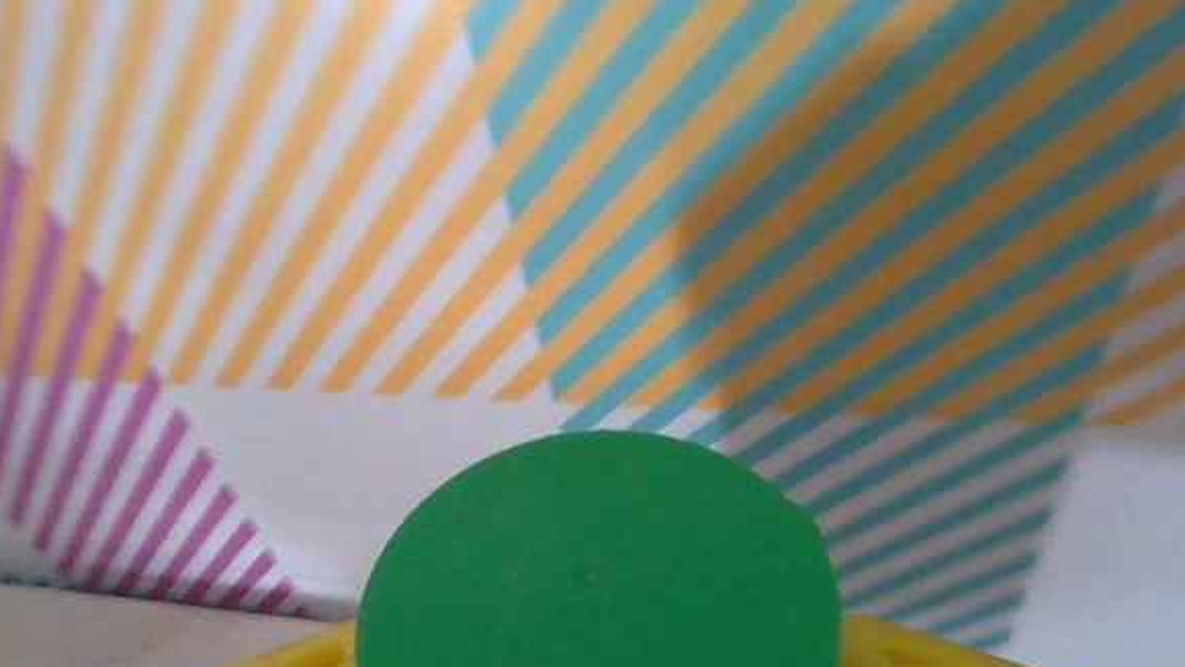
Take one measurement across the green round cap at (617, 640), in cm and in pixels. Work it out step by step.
True size ≈ 3.9 cm
Edge pixels: (357, 640), (838, 640)
Apparent size = 838 - 357 = 481 px
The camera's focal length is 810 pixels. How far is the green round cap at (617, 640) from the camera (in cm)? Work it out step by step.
Depth = focal length × true size / apparent size = 810 × 3.9 / 481 = 6.6 cm
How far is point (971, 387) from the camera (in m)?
0.126
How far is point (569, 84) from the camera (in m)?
0.108
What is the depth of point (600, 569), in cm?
7.0
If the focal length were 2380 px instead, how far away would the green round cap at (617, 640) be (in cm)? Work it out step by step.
Depth = focal length × true size / apparent size = 2380 × 3.9 / 481 = 19.3 cm
